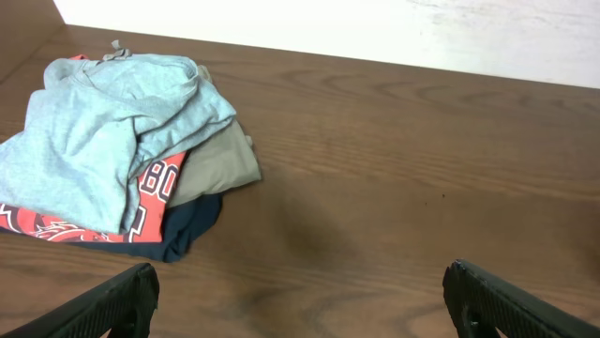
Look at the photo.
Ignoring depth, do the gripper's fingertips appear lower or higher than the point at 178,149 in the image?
The gripper's fingertips are lower in the image.
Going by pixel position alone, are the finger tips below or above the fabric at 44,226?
In the shot, the finger tips are below the fabric at 44,226.
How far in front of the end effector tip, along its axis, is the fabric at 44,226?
19.6 cm.
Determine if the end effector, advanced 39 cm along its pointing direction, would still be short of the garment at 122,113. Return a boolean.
false
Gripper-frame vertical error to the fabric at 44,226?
Move the gripper 12.9 cm down.
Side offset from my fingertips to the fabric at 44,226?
28.1 cm to the left or so.
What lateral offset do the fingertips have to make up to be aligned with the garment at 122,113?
About 19.0 cm to the left, I think.
